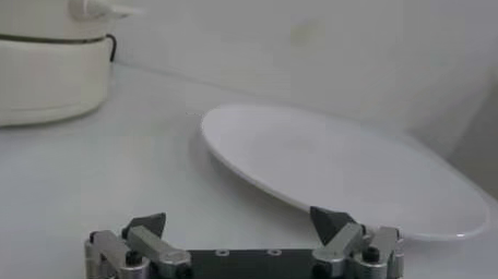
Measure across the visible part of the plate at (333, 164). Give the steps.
Real span ≈ 29.1 cm
Edge pixels: (202, 132), (487, 208)
Span in pixels = √((487 − 202)² + (208 − 132)²) = 295 px
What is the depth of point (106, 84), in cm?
45.5
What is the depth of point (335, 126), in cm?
54.2
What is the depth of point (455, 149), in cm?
73.5
